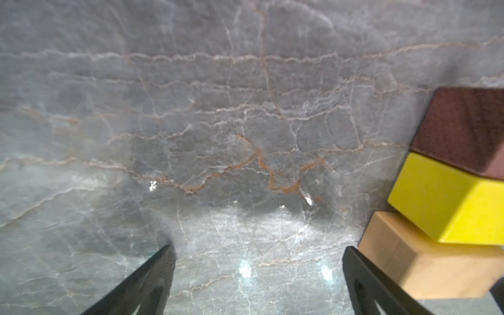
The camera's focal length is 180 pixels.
> how far is the yellow brick at [450, 201] off the gripper line vertically in the hand cam
I need it in millimeters.
up by 39 mm
> Lateral offset, tool tip to the yellow brick at [450, 201] in millimeters?
right by 81 mm
